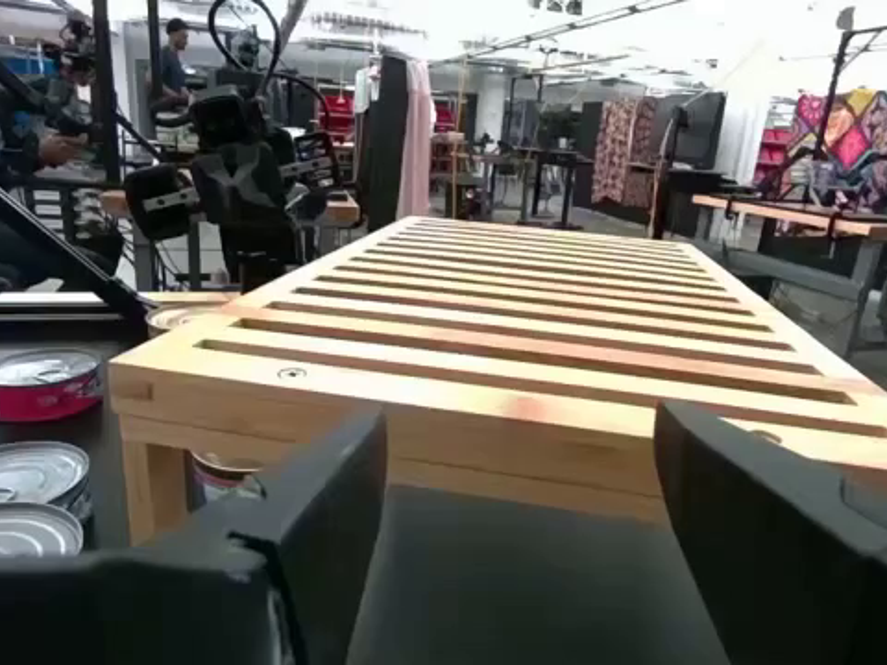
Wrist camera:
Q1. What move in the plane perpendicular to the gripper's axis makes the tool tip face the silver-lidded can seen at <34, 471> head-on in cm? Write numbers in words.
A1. left twenty-eight centimetres; down sixteen centimetres

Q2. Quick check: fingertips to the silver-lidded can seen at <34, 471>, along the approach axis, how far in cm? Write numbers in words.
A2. twenty-three centimetres

